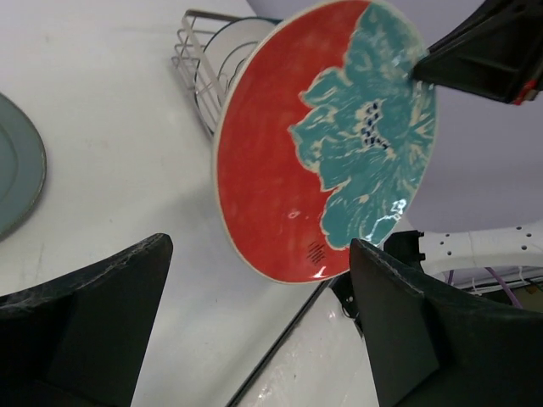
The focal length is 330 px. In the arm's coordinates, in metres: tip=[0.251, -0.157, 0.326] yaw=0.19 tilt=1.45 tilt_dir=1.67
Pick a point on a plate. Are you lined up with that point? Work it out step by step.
Plate: pixel (325, 137)
Spot straight below the gripper: (97, 335)
Offset right in the image ≈ 0.071 m
Offset up in the image ≈ 0.116 m
Image right, in the arm's axes = (cos(yaw), sin(yaw)) = (cos(0.19), sin(0.19)) = (0.982, 0.189)
Image up, in the arm's axes = (-sin(yaw), cos(yaw)) = (-0.189, 0.982)
Move = offset right · image right + offset up · image up = 0.071 · (0.982, 0.189) + 0.116 · (-0.189, 0.982) = (0.048, 0.127) m
Target = tip + move = (0.251, -0.157) + (0.048, 0.127) = (0.299, -0.030) m
Distance to move = √(0.048² + 0.127²) = 0.136 m
Lined up (within 0.02 m)? 0.136 ≥ 0.02, so no
